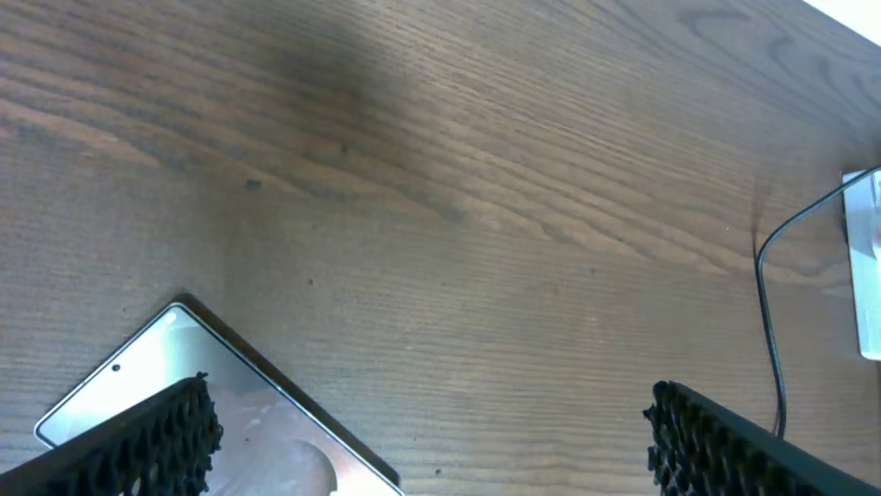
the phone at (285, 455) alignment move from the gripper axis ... Left by 3.3 inches; down by 5.1 inches.
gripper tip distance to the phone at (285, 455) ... 7.1 inches.
